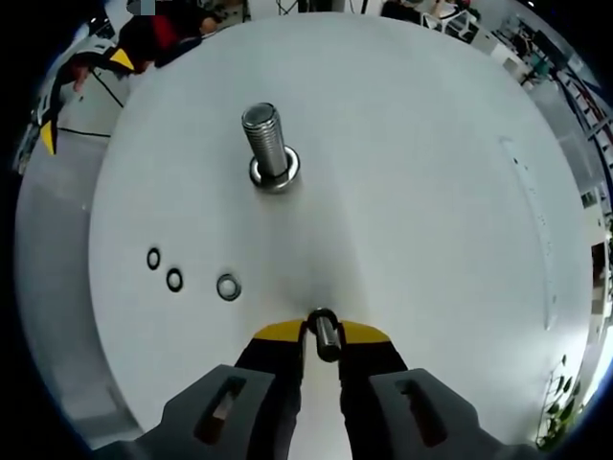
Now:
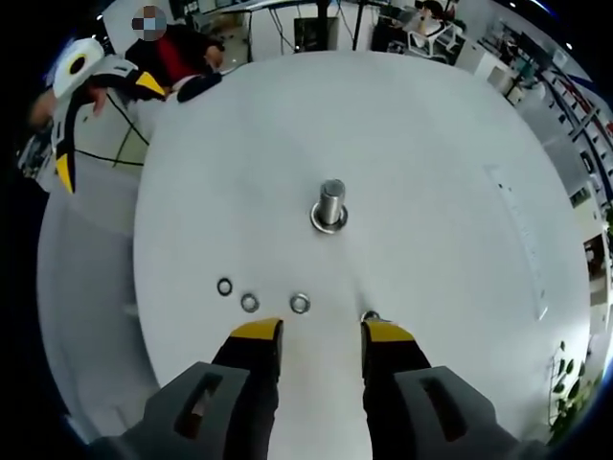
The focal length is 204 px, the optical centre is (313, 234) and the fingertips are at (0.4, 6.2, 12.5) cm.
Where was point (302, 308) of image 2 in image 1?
[231, 293]
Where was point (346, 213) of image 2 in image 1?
[298, 163]
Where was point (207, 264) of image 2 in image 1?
[148, 234]
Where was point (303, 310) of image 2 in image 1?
[232, 296]
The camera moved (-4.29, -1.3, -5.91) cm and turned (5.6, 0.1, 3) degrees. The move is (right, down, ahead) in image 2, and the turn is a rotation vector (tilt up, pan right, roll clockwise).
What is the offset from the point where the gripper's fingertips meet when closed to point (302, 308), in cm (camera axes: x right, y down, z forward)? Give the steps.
Match in image 1: (231, 293)
Lens distortion: small
Corrected for the turn = (231, 293) rotated by (-5.6, -0.1, -3) degrees = (232, 320)
Shift in x = 232 - 302 = -70 px
Pixels from centre = 232 - 313 = -81 px
Depth = (focal length · move right - pixels from centre · move ahead) / shift = (204 · (-4.29) - (-81) · (-5.91)) / (-70) = (-875.16 - 478.71) / (-70) = -1353.87 / (-70) = 19.3 cm
Right of the camera ≈ -1.0 cm
Down from the camera ≈ 7.4 cm
From the fingertips = (right, down, depth) - fingertips = (-1.0, 7.4, 19.3) - (0.4, 6.2, 12.5) = (-1.4, 1.2, 6.8) cm
Would the fingertips close on that exact spot? no
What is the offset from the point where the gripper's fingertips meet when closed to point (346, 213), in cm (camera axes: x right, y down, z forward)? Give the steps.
Match in image 1: (298, 163)
Lens distortion: small
Corrected for the turn = (298, 163) rotated by (-5.6, -0.1, -3) degrees = (295, 186)
Shift in x = 295 - 346 = -51 px
Pixels from centre = 295 - 313 = -18 px
Depth = (focal length · move right - pixels from centre · move ahead) / shift = (204 · (-4.29) - (-18) · (-5.91)) / (-51) = (-875.16 - 106.38) / (-51) = -981.54 / (-51) = 19.2 cm
Right of the camera ≈ 3.2 cm
Down from the camera ≈ -2.1 cm
From the fingertips = (right, down, depth) - fingertips = (3.2, -2.1, 19.2) - (0.4, 6.2, 12.5) = (2.8, -8.3, 6.7) cm
Would the fingertips close on that exact spot? no
